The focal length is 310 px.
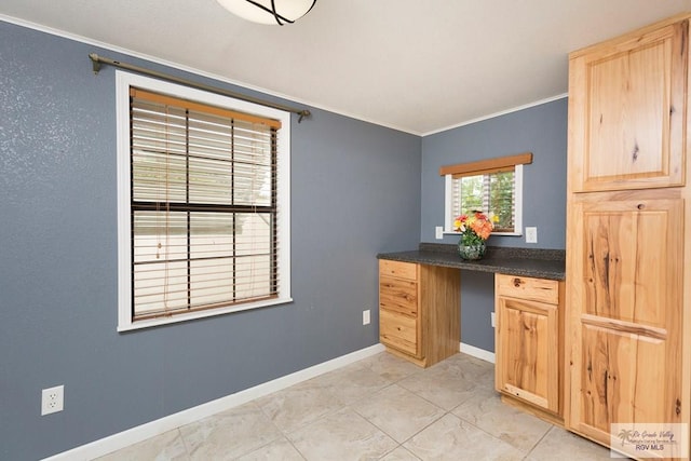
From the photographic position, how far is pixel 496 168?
2.73 m

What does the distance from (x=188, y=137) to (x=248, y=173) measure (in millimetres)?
436

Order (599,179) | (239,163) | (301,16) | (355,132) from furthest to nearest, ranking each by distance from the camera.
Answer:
(355,132)
(239,163)
(599,179)
(301,16)

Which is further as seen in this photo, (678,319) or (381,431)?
(381,431)

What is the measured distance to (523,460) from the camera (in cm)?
161

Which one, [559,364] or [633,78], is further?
[559,364]

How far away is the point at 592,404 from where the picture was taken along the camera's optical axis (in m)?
1.68

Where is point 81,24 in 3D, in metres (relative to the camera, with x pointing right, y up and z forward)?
(-1.28, 1.00, 1.51)

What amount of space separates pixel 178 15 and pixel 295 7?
66 centimetres

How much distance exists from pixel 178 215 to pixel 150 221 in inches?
6.1

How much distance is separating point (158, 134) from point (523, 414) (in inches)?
113

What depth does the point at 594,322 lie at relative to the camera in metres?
1.66

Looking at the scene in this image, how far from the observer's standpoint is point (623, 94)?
5.12 feet

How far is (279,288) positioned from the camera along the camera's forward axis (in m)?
2.37

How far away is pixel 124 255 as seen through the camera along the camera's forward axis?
173 cm

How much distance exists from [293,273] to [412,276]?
1.00m

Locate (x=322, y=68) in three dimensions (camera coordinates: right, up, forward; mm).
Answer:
(-145, 1010, 1945)

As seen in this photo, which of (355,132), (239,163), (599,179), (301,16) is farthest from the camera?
(355,132)

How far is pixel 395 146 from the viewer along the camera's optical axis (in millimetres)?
3092

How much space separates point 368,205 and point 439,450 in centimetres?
188

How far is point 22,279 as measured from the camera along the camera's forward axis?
1503mm

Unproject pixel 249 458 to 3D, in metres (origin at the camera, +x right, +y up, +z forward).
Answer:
(-0.51, -1.21, 1.65)

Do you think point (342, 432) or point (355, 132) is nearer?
point (342, 432)
